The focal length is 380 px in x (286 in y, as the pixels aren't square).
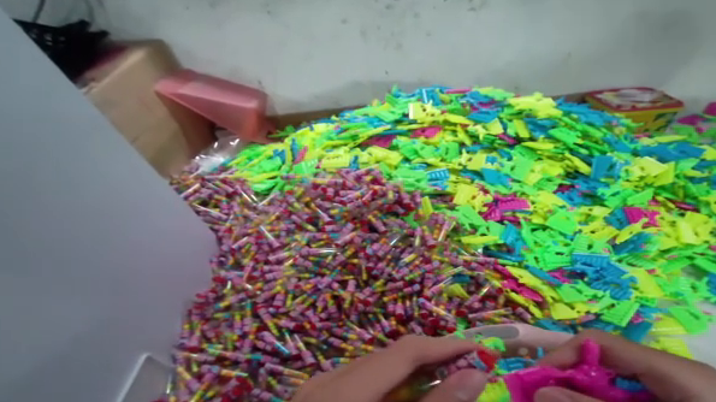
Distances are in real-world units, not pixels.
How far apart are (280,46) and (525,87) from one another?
642 millimetres

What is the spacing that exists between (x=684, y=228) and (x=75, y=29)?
4.203 feet

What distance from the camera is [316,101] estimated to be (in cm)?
114.2

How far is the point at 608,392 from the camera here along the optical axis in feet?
0.466

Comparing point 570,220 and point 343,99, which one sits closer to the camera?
point 570,220

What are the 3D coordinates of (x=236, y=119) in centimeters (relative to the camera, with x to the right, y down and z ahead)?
(-27.0, -24.1, 97.4)

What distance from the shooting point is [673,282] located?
0.509 metres

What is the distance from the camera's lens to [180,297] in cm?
56.3

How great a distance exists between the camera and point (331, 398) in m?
0.139

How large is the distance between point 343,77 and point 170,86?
40.2 centimetres

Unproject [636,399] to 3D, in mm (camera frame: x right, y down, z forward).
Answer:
(128, 120, 142)

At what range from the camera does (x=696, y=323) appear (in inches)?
17.58

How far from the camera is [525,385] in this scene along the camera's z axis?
0.490ft

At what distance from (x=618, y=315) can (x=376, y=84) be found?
931 mm

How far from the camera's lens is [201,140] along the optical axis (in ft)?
3.514

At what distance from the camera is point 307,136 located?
865 mm

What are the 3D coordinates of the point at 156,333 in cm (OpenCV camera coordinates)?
(-25.3, 22.6, 49.5)

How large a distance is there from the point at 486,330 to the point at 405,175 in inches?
14.25

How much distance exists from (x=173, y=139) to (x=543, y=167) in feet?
2.509
